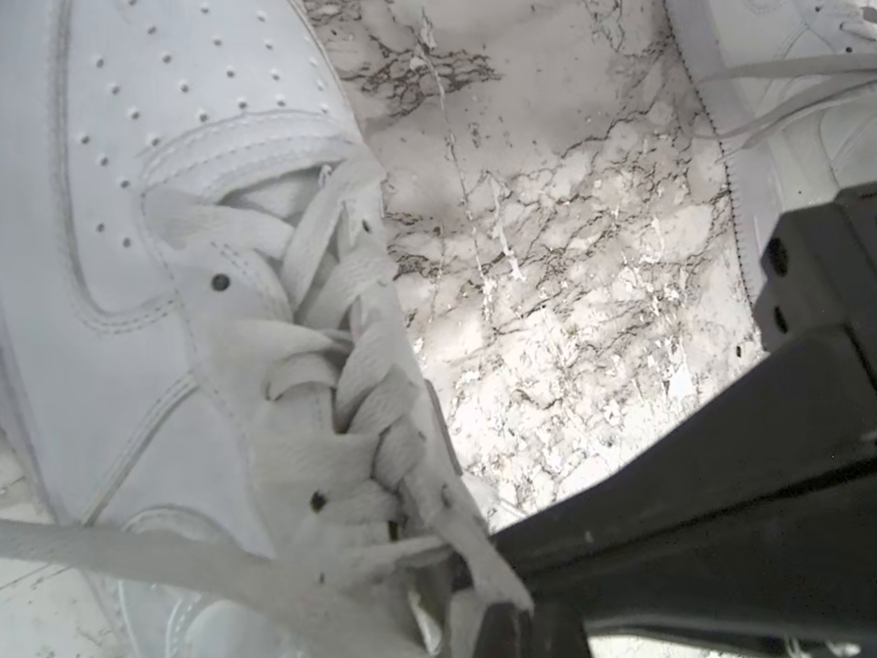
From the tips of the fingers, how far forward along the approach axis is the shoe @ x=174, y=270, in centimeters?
approx. 6 centimeters
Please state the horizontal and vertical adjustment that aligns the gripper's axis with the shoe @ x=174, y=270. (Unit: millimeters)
left: 77 millimeters and up: 30 millimeters
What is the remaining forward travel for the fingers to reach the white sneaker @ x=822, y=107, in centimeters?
approx. 26 centimeters
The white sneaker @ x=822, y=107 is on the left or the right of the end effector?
right
